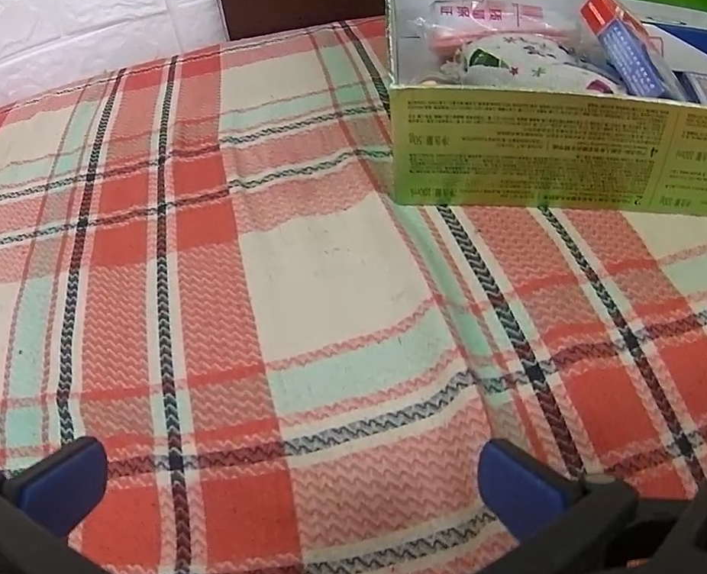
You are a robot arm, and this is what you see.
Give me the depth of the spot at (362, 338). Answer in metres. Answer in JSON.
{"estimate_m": 0.235}
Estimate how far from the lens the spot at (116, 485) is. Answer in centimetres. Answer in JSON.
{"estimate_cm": 19.7}
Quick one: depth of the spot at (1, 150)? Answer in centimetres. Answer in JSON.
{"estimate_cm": 37.9}
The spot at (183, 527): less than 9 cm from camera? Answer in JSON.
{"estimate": false}
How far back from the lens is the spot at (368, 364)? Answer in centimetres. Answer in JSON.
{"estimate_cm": 22.6}
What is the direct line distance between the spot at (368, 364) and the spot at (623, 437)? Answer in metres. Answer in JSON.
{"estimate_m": 0.105}
